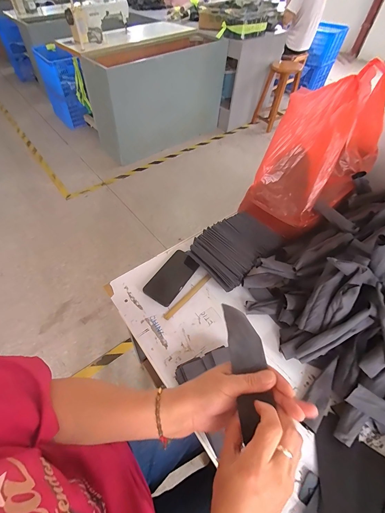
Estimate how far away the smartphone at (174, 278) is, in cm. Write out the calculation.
Edges: (188, 254), (153, 299)
True size across the view ≈ 14.9 cm
Size in pixels = sqrt((188 - 153)^2 + (299 - 254)^2) = 57 px
Focal length ≈ 240 px
Depth = focal length * true size / size in pixels = 240 * 14.9 / 57 = 62.7 cm
